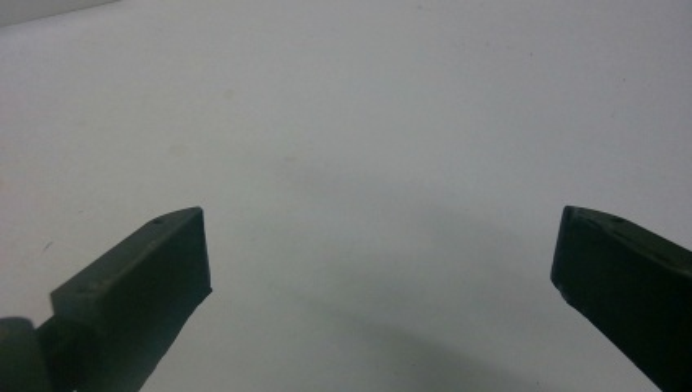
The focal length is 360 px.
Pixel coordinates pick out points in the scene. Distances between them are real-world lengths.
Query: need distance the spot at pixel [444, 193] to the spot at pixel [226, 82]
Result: The distance is about 13.6 centimeters.
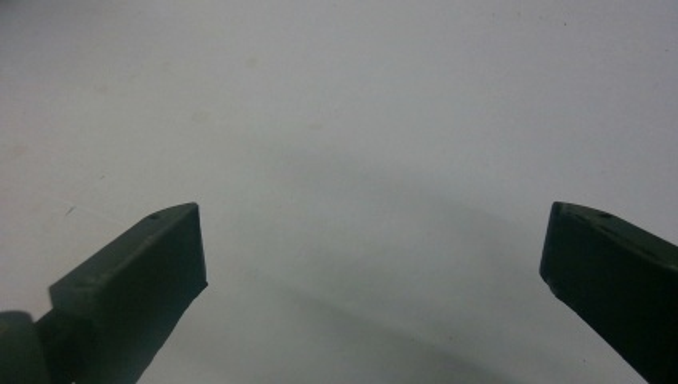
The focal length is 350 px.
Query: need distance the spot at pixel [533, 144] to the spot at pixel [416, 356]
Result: The distance is about 10.5 centimeters.
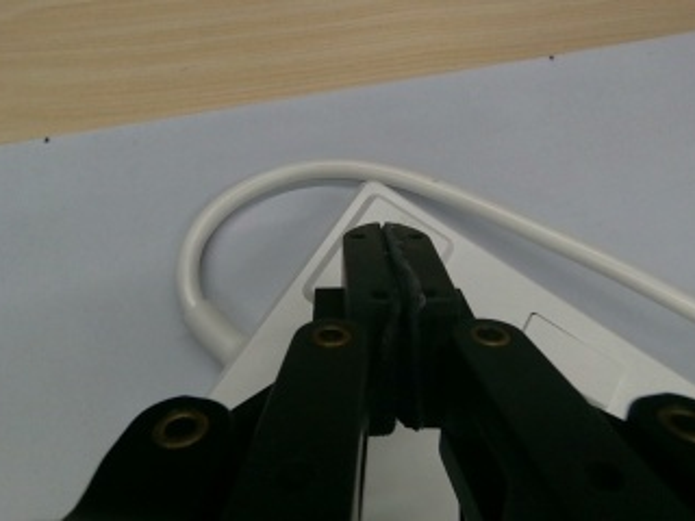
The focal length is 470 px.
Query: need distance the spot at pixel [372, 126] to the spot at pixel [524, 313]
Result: The distance is about 9.0 centimeters.
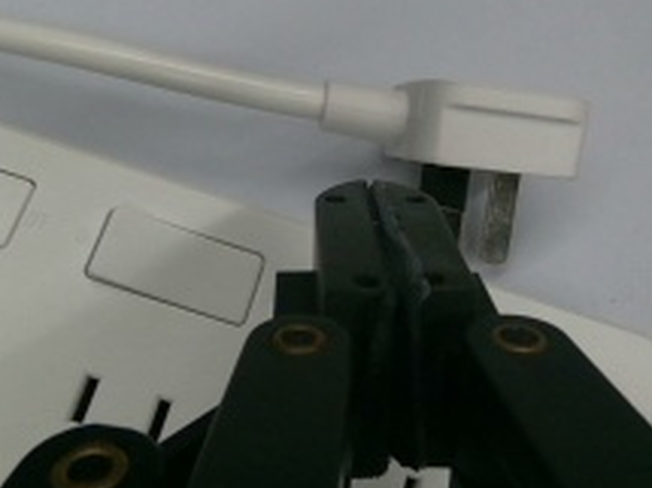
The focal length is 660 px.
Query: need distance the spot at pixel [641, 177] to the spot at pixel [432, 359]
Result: The distance is about 11.6 centimeters.
